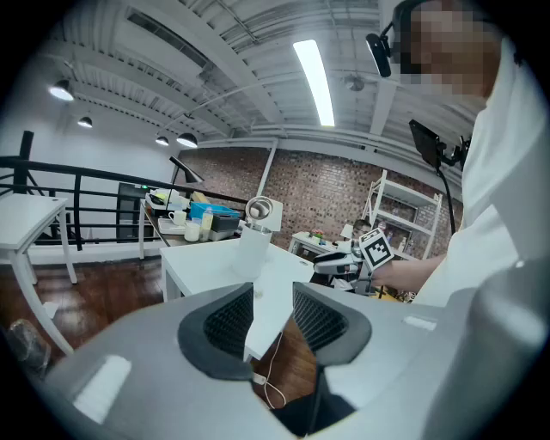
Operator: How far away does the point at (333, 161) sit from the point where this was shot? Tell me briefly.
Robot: It's 2.35 m away.
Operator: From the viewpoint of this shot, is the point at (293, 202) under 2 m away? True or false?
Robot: False
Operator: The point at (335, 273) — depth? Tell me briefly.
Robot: It's 0.30 m away.
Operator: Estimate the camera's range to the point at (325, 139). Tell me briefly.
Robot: Around 2.43 m.
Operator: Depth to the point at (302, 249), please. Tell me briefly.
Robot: I'd estimate 2.48 m.
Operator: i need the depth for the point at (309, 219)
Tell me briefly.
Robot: Somewhere near 2.53 m.
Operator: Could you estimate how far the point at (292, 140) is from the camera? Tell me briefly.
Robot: I'd say 2.70 m.
